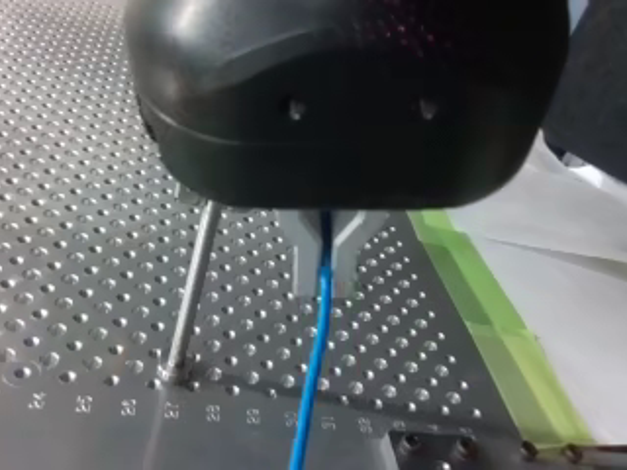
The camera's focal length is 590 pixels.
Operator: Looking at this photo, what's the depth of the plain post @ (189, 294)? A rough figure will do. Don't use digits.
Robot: Twenty-seven centimetres
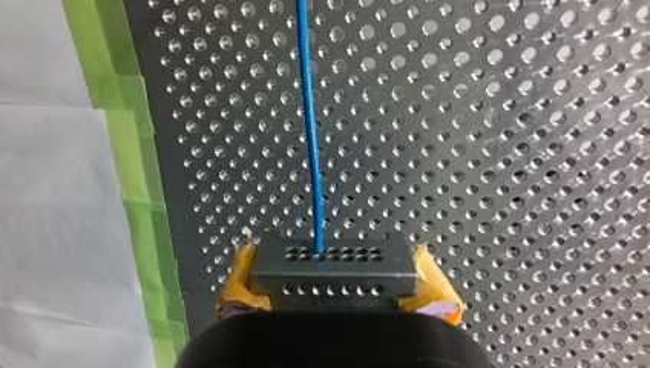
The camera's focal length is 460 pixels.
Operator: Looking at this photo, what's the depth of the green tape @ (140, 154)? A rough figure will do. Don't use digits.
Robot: Thirty-eight centimetres
